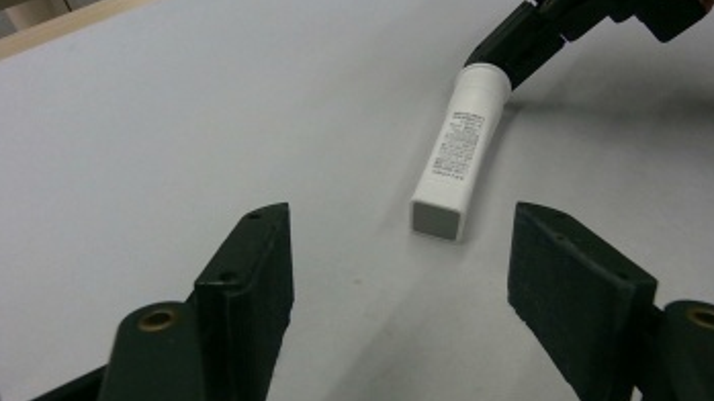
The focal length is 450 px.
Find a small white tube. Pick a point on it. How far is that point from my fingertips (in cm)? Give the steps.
Where the fingertips would meet: at (403, 234), depth ≈ 11.4 cm
Small white tube: at (481, 91), depth ≈ 19.8 cm
Forward = object depth - fingertip depth = 19.8 - 11.4 = 8.4 cm
Right of the fingertips ≈ 4.2 cm
Down from the fingertips ≈ -5.8 cm
Straight-line distance = sqrt(forward^2 + right^2 + down^2) = sqrt(8.4^2 + 4.2^2 + (-5.8)^2) = 11.0 cm
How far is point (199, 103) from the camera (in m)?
0.243
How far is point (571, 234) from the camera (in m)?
0.084
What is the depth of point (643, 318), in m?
0.069
